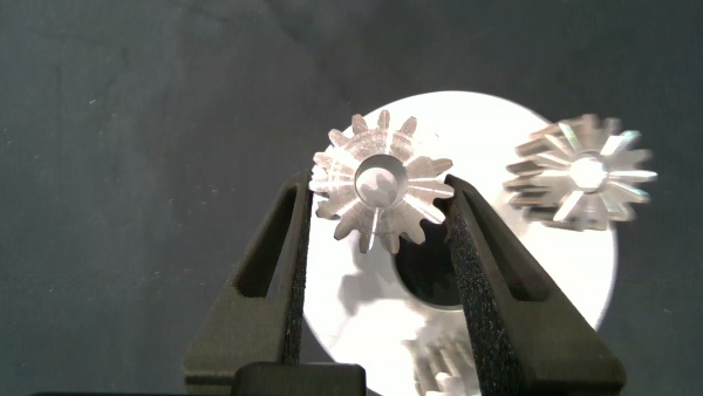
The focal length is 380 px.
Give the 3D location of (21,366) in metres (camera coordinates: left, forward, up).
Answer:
(0.154, 0.174, -0.079)

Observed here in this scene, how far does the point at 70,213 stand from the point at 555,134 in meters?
0.213

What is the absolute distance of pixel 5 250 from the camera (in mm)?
175

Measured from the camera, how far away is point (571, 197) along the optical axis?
137 millimetres

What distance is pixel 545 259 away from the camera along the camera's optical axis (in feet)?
0.548

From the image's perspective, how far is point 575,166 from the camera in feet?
0.449

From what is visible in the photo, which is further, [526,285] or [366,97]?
[366,97]

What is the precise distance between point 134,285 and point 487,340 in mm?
159

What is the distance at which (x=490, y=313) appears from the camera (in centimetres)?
8.3

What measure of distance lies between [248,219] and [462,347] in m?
0.110

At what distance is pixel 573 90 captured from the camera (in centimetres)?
17.3

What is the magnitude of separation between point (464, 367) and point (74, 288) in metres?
0.181

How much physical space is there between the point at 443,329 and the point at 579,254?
6.8 cm

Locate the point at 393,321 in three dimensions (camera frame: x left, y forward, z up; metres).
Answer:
(-0.018, 0.166, -0.054)

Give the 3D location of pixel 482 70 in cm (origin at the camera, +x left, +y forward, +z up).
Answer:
(-6.0, 17.4, 5.8)

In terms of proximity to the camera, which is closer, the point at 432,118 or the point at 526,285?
the point at 526,285

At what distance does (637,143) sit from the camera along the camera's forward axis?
0.565 feet

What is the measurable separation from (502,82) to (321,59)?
0.083 metres

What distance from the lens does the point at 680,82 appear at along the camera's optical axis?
17.3cm

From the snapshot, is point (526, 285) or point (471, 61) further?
point (471, 61)

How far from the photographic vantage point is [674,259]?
6.72 inches
